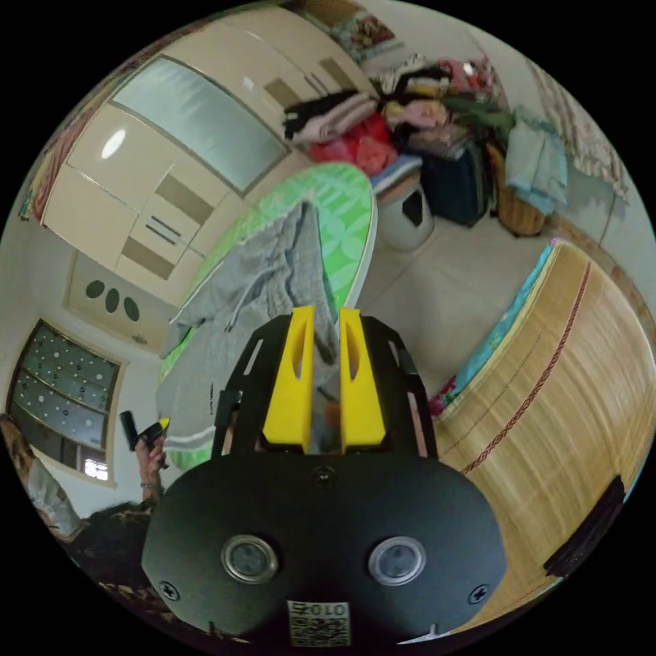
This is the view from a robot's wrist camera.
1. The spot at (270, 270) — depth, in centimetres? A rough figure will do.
34
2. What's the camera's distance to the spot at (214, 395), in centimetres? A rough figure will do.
29
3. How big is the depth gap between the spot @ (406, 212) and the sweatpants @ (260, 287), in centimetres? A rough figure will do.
84
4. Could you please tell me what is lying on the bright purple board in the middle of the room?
The board is actually green, and a grey garment is lying on it.
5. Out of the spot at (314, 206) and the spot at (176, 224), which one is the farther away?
spot at (176, 224)
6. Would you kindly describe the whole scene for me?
This is a fisheye view of a room, with a grey garment spread over a green patterned board in front of a gripper with yellow fingers. Cream cabinets stand on the left, piles of clothes and a woven basket are at the back, and a straw mat covers a surface on the right. Part of a person holding a black and yellow device is visible at the lower left.
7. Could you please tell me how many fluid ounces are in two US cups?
There are 16 US fluid ounces in two US cups.
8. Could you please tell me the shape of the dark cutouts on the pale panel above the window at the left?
Oval
